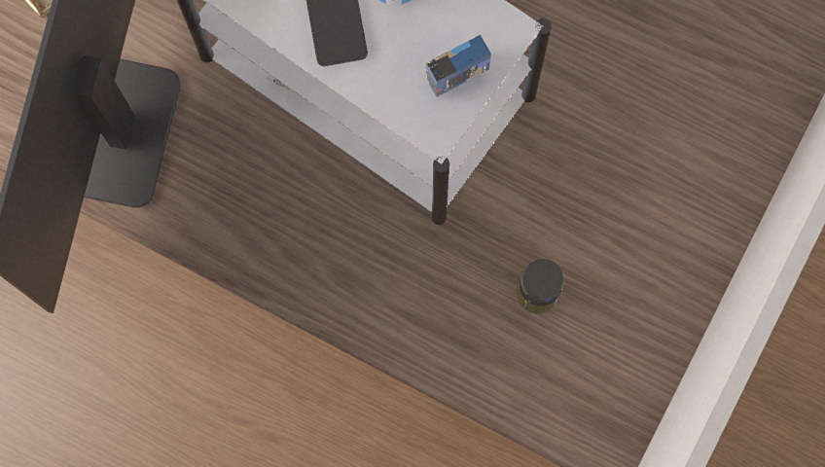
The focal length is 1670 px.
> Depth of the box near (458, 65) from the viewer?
2.13m
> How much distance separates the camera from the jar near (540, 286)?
2.33m
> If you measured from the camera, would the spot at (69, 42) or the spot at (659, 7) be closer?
the spot at (69, 42)
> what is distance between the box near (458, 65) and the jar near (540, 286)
0.37m
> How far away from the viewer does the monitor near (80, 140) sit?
2.32m
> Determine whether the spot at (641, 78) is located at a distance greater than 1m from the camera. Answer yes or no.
yes
